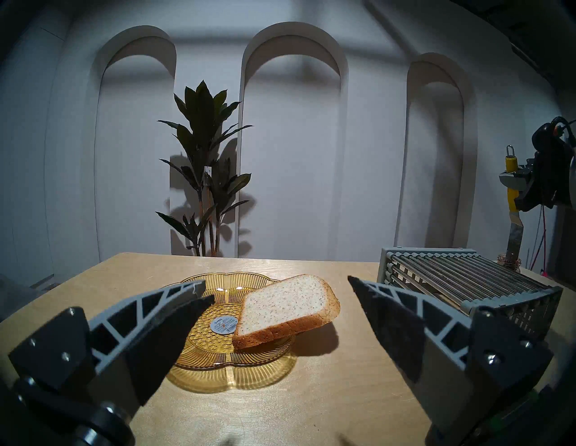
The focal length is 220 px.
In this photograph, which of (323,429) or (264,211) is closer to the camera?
(323,429)

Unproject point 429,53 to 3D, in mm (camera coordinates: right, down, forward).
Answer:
(1246, -1430, 1535)

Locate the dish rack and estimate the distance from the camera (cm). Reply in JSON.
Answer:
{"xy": [461, 280], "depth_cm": 27.0}

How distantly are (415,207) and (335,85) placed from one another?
1274 millimetres

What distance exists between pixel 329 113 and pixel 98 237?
7.462 ft

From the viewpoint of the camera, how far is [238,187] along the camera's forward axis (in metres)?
1.539

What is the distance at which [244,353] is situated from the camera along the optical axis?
24.0 cm

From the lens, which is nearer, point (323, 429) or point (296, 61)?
point (323, 429)

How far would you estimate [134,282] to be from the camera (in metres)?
0.389

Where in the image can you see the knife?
(512, 199)

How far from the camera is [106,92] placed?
5.099 ft

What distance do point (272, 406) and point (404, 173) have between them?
6.808 ft

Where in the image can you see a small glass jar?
(509, 260)

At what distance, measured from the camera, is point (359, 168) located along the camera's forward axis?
1.625 metres

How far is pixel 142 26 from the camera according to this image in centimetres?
133.8

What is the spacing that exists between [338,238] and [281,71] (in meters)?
1.410

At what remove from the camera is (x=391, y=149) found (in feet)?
5.308

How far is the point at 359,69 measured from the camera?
1.510m

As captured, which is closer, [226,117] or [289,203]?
[226,117]

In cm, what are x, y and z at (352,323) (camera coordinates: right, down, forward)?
(10.1, 14.9, 30.9)
